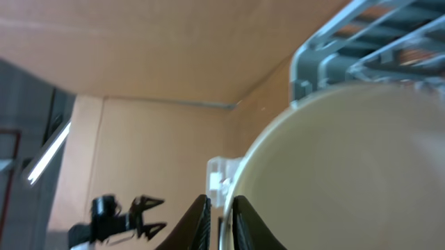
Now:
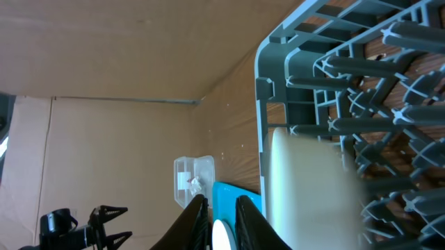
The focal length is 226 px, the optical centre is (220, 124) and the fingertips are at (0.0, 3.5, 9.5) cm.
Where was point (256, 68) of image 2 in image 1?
[292, 72]
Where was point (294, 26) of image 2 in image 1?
[329, 34]
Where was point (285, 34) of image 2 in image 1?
[321, 41]
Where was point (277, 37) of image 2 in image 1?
[313, 44]
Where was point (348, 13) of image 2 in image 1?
[381, 22]
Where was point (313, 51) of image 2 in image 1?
[349, 55]
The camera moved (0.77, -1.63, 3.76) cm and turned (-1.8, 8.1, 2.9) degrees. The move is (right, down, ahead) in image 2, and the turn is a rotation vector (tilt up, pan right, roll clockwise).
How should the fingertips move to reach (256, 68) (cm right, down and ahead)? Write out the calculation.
In image 1: (292, 72)
Lens distortion: small
With the camera's turn undone = (292, 72) rotated by (1.8, -8.1, -2.9) degrees = (256, 64)
Disparity in y = 64 - 68 = -4 px, too small to triangulate
Depth by eye: about 29.1 cm
Right of the camera = (x - centre x) * depth / focal length = (256 - 220) * 29.1 / 226 = 4.6 cm
Down from the camera = (y - centre y) * depth / focal length = (68 - 124) * 29.1 / 226 = -7.2 cm
From the fingertips = (right, down, depth) - fingertips = (4.6, -7.2, 29.1) - (0.0, 3.5, 9.5) = (4.6, -10.7, 19.6) cm
If I closed now, would that point be between the fingertips? no
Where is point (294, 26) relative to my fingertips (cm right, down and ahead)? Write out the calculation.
In image 1: (329, 34)
Lens distortion: small
With the camera's turn undone = (329, 34) rotated by (1.8, -8.1, -2.9) degrees = (288, 26)
Disparity in x = 288 - 294 = -6 px, too small to triangulate
Depth by eye: about 23.2 cm
Right of the camera = (x - centre x) * depth / focal length = (294 - 220) * 23.2 / 226 = 7.6 cm
Down from the camera = (y - centre y) * depth / focal length = (26 - 124) * 23.2 / 226 = -10.1 cm
From the fingertips = (right, down, depth) - fingertips = (7.6, -10.1, 23.2) - (0.0, 3.5, 9.5) = (7.6, -13.6, 13.7) cm
If I closed now, would that point be between the fingertips? no
